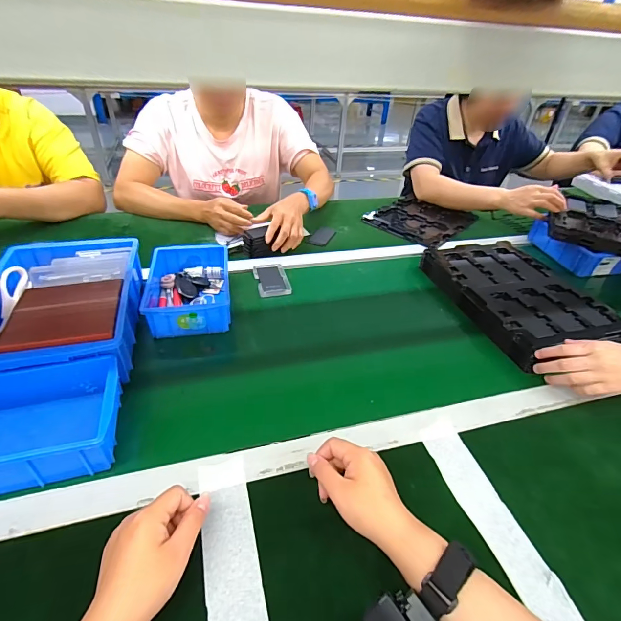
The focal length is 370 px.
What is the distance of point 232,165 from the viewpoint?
3.408 feet

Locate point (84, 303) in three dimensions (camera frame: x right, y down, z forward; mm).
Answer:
(-357, -11, 587)

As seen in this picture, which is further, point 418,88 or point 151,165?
point 418,88

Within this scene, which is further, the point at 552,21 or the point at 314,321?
the point at 314,321

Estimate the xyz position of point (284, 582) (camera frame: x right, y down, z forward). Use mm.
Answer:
(-24, 253, 346)

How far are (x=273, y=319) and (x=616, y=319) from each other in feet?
1.981

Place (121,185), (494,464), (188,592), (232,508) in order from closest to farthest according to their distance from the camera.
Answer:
(188,592) < (232,508) < (494,464) < (121,185)

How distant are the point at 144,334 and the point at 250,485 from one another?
0.321 meters

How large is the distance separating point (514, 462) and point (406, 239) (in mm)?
589

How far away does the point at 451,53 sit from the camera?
1147 mm

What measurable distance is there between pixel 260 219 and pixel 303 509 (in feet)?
2.047

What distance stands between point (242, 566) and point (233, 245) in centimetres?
61.4

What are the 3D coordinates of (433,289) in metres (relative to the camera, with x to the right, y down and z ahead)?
(0.250, -0.042, 0.755)

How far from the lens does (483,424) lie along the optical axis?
49.6 centimetres

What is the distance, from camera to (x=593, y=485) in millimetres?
442

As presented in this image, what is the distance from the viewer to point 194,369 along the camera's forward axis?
1.821 ft

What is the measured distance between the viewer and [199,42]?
5.058ft

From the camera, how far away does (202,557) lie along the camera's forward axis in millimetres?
357

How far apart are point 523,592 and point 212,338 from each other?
0.494 meters

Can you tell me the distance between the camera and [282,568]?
35.4 cm

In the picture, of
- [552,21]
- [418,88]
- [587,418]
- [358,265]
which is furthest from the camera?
[418,88]

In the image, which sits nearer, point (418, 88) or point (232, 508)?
point (232, 508)

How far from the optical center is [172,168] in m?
1.015
